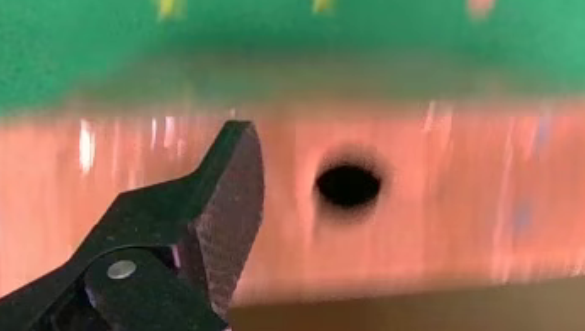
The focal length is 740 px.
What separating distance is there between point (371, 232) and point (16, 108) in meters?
0.294

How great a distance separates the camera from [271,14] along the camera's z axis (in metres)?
0.443

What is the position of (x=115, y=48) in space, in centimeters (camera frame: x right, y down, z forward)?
(-9.8, -6.8, 44.6)

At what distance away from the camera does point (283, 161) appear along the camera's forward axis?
219mm

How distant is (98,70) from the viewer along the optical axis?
44.8 centimetres

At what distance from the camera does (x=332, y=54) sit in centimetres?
44.9

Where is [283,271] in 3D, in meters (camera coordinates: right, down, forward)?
(-0.002, 0.031, 0.226)

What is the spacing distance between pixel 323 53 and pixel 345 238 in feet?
0.798

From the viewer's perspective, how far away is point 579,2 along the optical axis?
1.431 ft

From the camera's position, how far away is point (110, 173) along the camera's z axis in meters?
0.220

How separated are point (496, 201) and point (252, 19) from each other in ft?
0.843

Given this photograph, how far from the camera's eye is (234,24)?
1.461ft

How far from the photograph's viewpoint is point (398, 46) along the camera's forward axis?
44.5 centimetres

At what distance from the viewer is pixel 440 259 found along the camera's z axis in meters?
0.225

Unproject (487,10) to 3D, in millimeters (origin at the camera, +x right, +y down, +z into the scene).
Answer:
(120, -95, 439)
